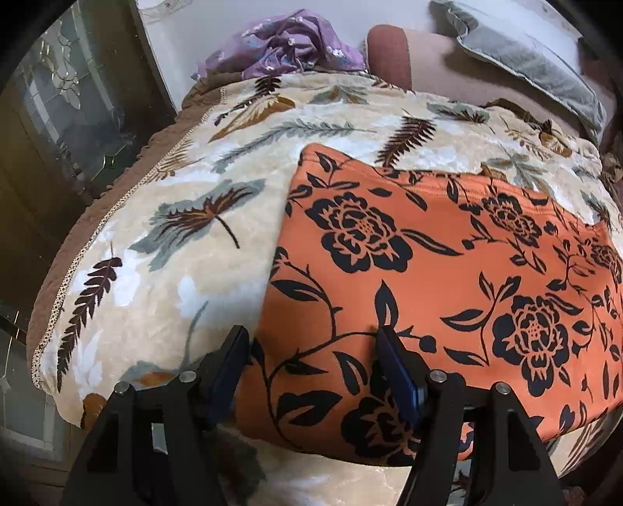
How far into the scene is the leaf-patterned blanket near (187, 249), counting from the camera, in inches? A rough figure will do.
8 inches.
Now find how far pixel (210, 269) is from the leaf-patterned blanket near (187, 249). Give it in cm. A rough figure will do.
Looks like 4 centimeters.
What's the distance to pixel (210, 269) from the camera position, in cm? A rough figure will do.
It's 19 centimeters away.
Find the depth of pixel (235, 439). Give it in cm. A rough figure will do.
12 centimeters.
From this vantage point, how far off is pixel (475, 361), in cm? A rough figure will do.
Around 10 centimeters.
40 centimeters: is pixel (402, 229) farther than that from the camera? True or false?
false
